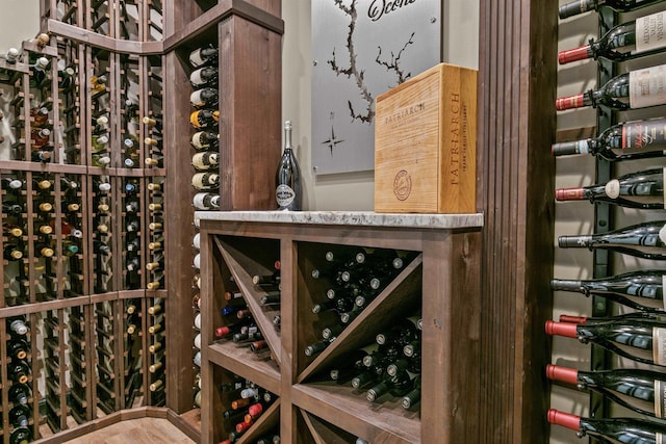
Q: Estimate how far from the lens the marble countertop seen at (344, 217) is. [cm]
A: 140.2 centimeters
